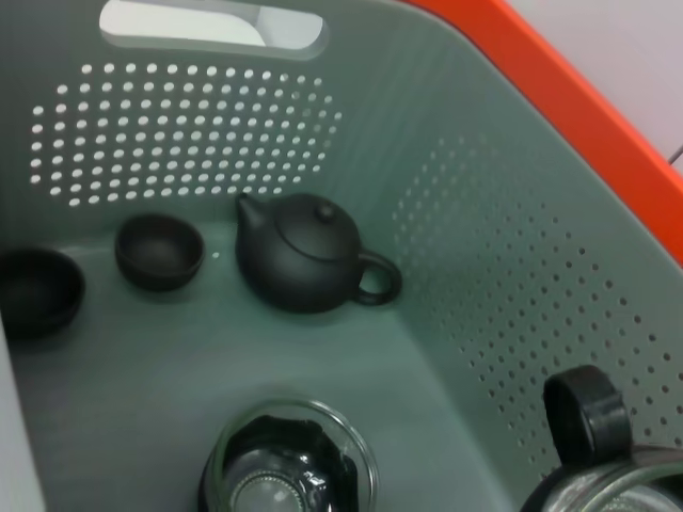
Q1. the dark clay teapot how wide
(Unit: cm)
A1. 9.1 cm.

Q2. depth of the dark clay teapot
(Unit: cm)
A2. 38.3 cm.

